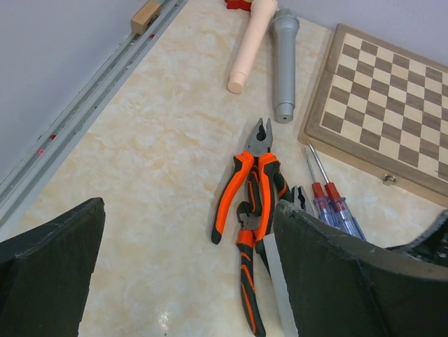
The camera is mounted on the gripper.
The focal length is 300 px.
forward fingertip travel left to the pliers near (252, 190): 15 cm.
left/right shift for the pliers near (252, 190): Right by 9 cm.
